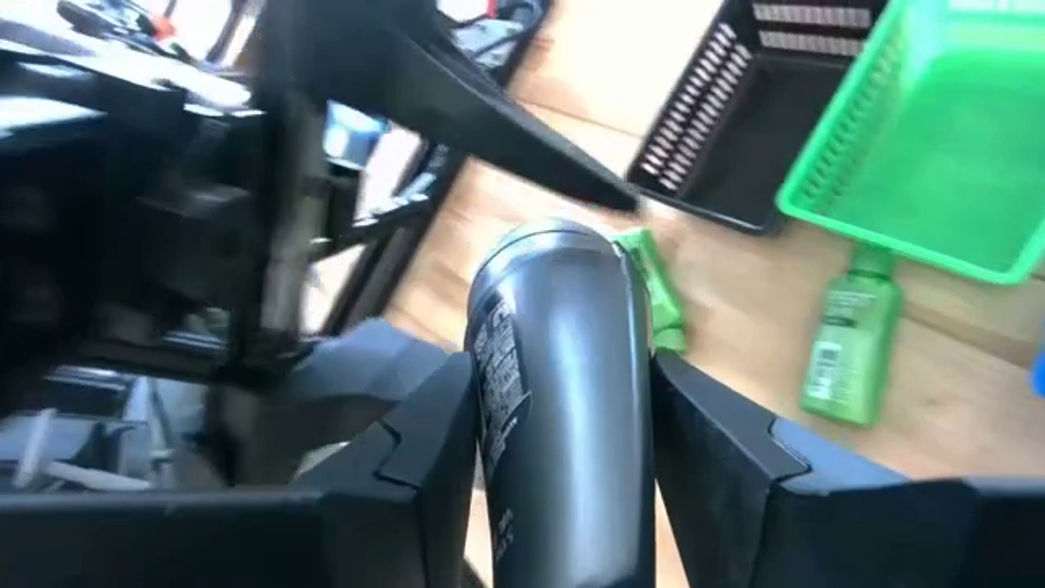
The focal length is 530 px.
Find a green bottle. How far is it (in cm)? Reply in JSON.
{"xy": [849, 342], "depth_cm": 28.5}
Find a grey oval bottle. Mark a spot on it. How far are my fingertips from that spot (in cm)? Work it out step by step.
Where the fingertips would meet: at (572, 386), depth ≈ 10.9 cm
Grey oval bottle: at (555, 376), depth ≈ 8.6 cm
Forward = object depth − fingertip depth = 8.6 − 10.9 = -2.3 cm
Right of the fingertips ≈ -0.5 cm
Down from the fingertips ≈ -0.5 cm
Straight-line distance = √(forward² + right² + down²) = √((-2.3)² + (-0.5)² + (-0.5)²) = 2.4 cm
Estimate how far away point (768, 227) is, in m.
0.308
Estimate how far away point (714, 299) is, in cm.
36.5
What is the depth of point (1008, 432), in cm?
25.5
